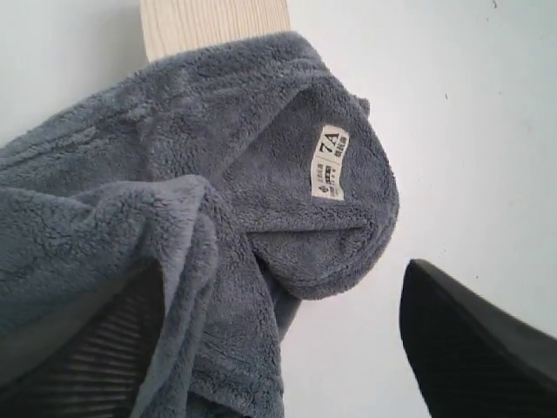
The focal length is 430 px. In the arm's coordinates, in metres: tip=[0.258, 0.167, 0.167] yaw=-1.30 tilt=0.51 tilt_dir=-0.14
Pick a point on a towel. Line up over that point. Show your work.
Towel: pixel (231, 165)
Going straight down, the gripper lands at: (233, 277)
Gap right in the image ~ 0.000 m
Gap up in the image ~ 0.060 m
Image right, in the arm's axes = (cos(yaw), sin(yaw)) = (cos(-1.30), sin(-1.30)) = (0.267, -0.964)
Image up, in the arm's axes = (-sin(yaw), cos(yaw)) = (0.964, 0.267)
Move = gap right * image right + gap up * image up = 0.000 * (0.267, -0.964) + 0.060 * (0.964, 0.267) = (0.058, 0.016) m
Target = tip + move = (0.258, 0.167) + (0.058, 0.016) = (0.316, 0.183) m
Length of the move = sqrt(0.058**2 + 0.016**2) = 0.060 m
Already lined up (within 0.02 m)? 0.060 >= 0.02, so no
